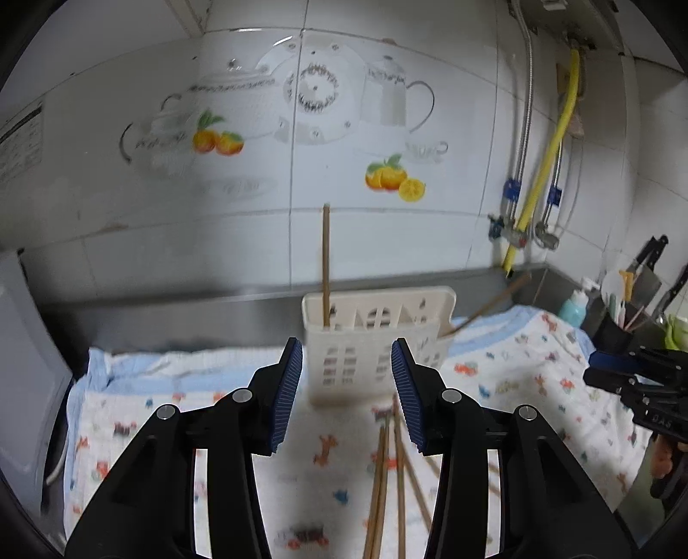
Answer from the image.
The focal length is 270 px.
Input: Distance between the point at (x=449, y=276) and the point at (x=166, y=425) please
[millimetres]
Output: 461 millimetres
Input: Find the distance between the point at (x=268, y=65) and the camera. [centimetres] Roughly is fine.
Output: 23 centimetres
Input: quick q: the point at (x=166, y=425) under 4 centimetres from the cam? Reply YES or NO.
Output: NO
